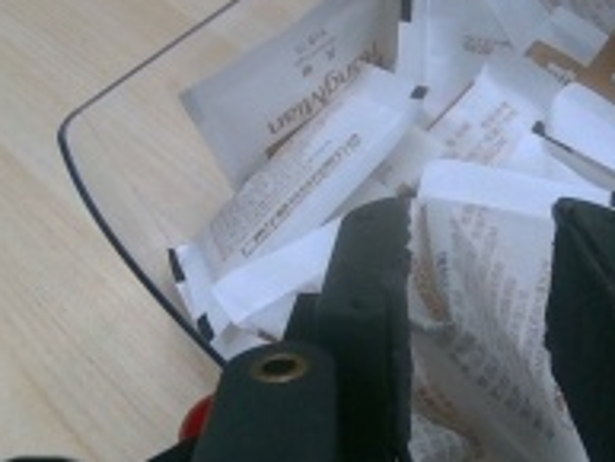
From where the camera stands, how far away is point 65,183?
0.21 metres

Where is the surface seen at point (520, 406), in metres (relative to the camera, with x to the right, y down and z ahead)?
(0.033, 0.027, 0.104)

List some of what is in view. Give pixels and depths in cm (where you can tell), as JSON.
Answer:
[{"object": "clear tray", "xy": [84, 167]}, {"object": "creased white sachet", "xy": [482, 304], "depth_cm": 11.1}]

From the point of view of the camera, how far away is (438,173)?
0.457ft

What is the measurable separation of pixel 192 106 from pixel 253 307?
2.16 inches

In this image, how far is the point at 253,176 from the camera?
7.04 inches

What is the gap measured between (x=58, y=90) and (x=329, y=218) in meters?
0.13

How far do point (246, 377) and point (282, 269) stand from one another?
56mm

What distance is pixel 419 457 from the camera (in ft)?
0.32

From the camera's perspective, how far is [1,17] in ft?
0.85

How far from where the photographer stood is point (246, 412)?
63mm

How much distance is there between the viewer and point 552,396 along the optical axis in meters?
0.10

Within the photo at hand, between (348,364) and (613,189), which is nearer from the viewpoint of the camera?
(348,364)

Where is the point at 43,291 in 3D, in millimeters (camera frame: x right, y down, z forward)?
(-66, 15, 189)

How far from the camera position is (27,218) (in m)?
0.20

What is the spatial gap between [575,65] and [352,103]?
5.3 centimetres

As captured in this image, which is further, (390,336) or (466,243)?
(466,243)
